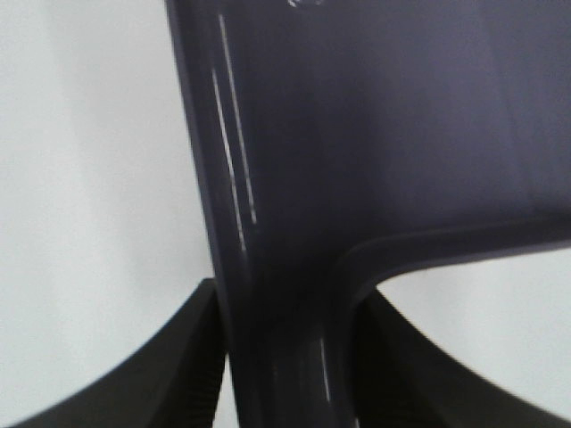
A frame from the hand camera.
(1) Tell which is farther away: pixel [32, 89] or pixel [399, 387].
Solution: pixel [32, 89]
(2) What's the camera depth reading for pixel [455, 347]? Round it.
Solution: 9 inches
(3) how far away is pixel [23, 223] from the camera in this shot
Round it.
Solution: 9 inches
(4) Tell me how far into the scene pixel [557, 316] sits, measured from the camera. Round it.
Solution: 9 inches
(5) Is the camera more than 6 inches away from pixel [71, 97]? Yes or no?
Solution: yes
(6) distance from camera to pixel [150, 64]? Round it.
Solution: 9 inches
